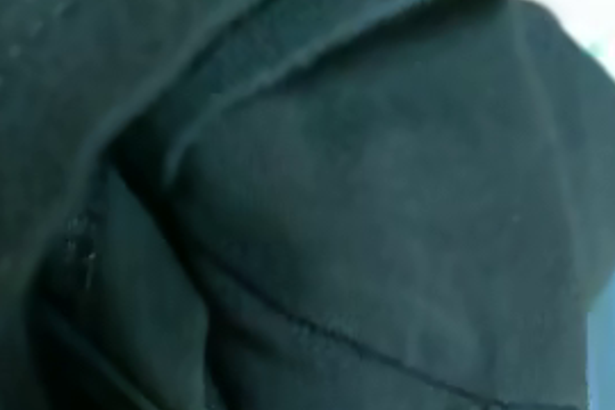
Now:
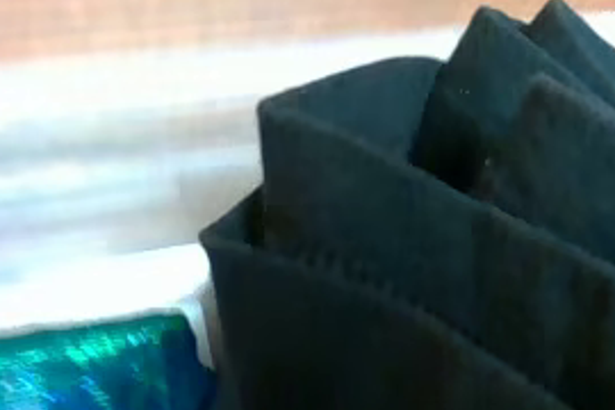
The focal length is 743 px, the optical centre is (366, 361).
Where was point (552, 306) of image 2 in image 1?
moved
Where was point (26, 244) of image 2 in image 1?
out of view
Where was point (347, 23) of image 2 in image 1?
out of view
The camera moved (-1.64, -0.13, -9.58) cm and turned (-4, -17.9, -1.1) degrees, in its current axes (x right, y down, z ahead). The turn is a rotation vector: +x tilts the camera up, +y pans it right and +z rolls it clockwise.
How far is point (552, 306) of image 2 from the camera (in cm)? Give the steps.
Same point in image 1: it moved, so can't triangulate
Estimated depth ~ 8.3 cm
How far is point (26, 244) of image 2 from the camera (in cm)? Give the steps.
Same point in image 1: out of view, so can't triangulate
Estimated depth ~ 27.2 cm
